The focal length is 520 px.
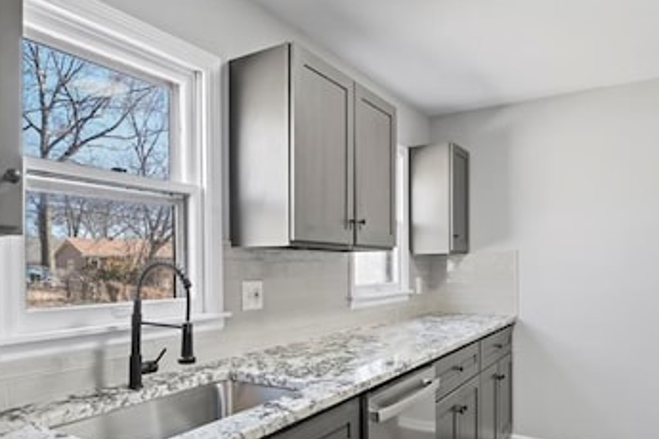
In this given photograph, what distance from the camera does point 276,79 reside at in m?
2.16

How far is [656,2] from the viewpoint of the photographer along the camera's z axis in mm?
2520

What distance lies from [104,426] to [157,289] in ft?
2.04

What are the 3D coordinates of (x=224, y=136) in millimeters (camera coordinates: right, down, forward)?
(-444, -334, 2240)

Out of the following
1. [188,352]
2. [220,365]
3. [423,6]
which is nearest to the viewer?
[188,352]

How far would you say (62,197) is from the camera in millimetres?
1672

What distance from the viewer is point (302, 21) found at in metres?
2.71

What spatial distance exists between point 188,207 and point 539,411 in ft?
9.65

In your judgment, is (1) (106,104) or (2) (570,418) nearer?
(1) (106,104)

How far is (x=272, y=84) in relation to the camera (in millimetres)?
2168

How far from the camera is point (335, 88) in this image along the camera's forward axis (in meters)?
2.40

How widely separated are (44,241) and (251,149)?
89cm

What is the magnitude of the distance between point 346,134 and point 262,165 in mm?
494

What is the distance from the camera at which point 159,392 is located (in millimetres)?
1580

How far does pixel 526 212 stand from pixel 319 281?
6.05ft

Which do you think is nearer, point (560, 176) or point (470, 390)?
point (470, 390)

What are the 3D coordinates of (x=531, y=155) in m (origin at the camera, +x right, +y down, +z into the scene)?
(1.45, -0.43, 3.82)

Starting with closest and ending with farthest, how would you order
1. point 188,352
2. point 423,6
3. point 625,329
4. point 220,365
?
point 188,352 → point 220,365 → point 423,6 → point 625,329

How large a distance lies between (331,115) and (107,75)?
3.01 ft

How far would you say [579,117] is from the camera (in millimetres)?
3680

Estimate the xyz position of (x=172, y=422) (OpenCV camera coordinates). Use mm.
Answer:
(-518, 675, 1619)

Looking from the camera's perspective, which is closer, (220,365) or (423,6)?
(220,365)

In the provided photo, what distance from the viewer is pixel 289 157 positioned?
2.10m
